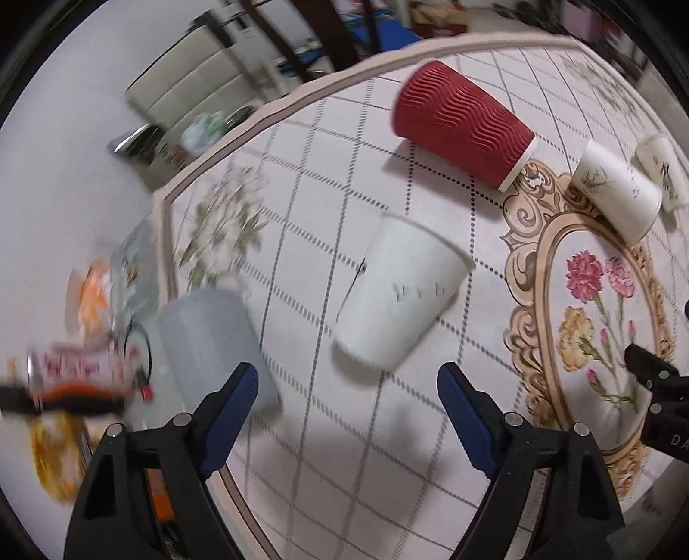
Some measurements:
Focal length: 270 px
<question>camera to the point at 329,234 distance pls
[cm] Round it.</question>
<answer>About 23 cm.</answer>
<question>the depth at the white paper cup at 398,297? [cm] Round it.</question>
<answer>About 15 cm.</answer>
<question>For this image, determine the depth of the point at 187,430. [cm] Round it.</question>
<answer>About 6 cm.</answer>
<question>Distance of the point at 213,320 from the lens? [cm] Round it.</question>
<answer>About 18 cm.</answer>
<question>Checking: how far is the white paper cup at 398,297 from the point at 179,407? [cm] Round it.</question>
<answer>About 30 cm.</answer>
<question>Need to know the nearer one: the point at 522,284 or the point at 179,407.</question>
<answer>The point at 522,284.</answer>
